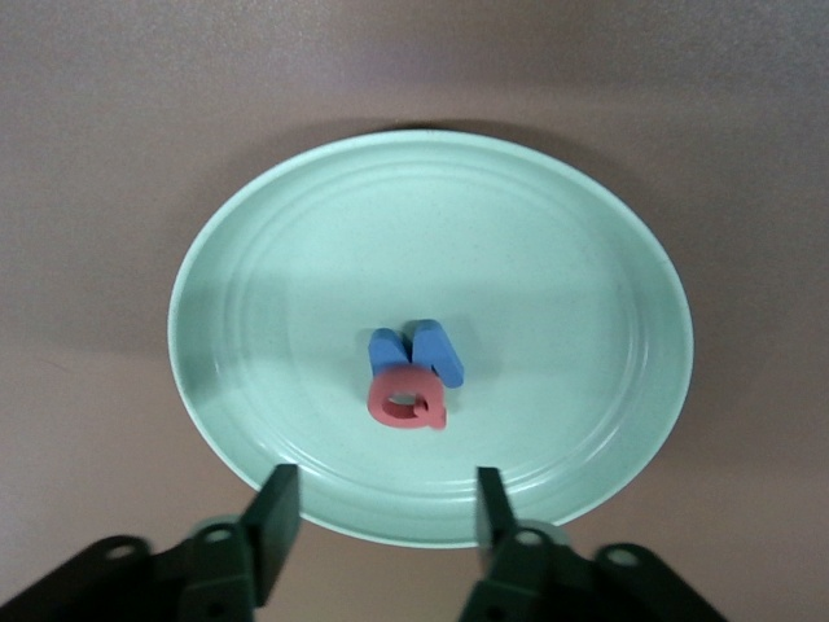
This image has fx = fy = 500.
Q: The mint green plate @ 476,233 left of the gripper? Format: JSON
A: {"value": false}
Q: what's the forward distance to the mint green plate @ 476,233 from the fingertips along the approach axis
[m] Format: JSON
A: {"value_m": 0.029}
